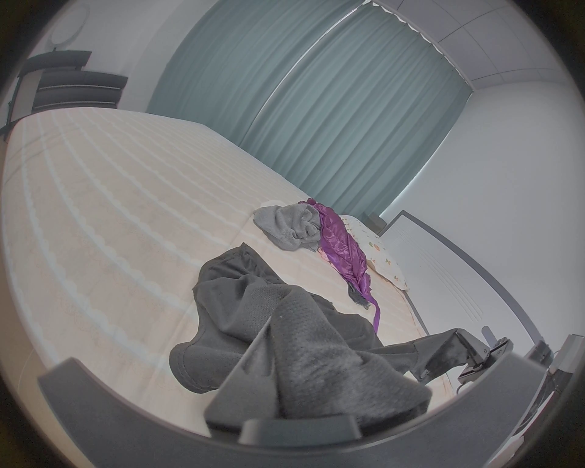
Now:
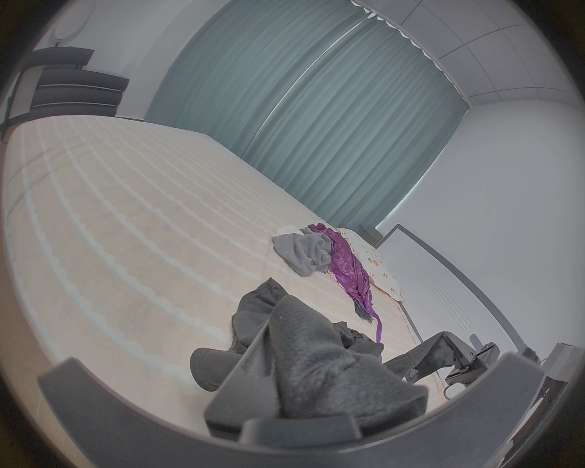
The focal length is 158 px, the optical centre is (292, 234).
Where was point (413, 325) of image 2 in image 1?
[419, 317]
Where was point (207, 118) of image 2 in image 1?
[205, 110]
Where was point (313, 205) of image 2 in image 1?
[313, 193]
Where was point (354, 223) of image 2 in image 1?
[357, 211]
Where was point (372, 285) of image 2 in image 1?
[371, 270]
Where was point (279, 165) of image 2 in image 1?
[277, 153]
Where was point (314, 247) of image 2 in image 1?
[298, 218]
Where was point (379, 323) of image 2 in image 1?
[378, 310]
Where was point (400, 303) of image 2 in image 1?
[405, 292]
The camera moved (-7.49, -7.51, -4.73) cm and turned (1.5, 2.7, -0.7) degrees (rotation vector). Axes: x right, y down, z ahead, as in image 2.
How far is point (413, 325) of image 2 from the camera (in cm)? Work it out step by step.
In image 1: (419, 317)
Lens distortion: too large to triangulate
Estimated depth ≈ 72.6 cm
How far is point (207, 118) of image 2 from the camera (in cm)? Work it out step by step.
In image 1: (205, 110)
Lens distortion: too large to triangulate
Estimated depth ≈ 138.5 cm
